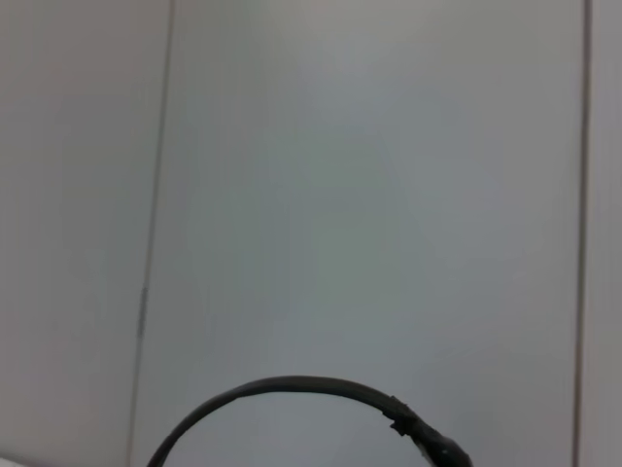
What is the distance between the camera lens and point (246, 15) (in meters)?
0.57

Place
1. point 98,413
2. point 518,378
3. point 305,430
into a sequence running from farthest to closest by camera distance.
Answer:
point 98,413 > point 305,430 > point 518,378

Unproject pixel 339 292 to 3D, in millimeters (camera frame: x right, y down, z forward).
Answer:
(19, 49, 502)

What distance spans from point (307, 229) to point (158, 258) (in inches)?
6.51

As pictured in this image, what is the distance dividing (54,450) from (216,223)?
303 millimetres

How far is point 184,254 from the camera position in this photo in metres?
0.57

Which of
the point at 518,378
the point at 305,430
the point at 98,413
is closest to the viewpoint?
the point at 518,378

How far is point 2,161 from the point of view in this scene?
692 mm

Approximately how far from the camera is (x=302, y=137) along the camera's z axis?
53.2cm

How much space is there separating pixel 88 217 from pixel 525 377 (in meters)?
0.46

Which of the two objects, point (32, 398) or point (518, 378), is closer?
point (518, 378)

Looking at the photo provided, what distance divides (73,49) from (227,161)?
246 mm

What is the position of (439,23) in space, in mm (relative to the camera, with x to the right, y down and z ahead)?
(101, -174, 490)

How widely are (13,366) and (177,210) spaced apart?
27.2 cm

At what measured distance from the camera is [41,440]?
24.86 inches

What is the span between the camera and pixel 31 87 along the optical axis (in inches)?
26.75

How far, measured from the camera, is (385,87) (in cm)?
50.4

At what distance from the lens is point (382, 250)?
49.0 cm

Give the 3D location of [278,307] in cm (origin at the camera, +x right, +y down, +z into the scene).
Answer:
(-3.5, 6.5, 52.6)

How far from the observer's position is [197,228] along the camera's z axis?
57.0 cm

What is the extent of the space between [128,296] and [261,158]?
0.20 meters

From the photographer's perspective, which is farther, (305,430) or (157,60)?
(157,60)

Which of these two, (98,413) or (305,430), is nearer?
(305,430)
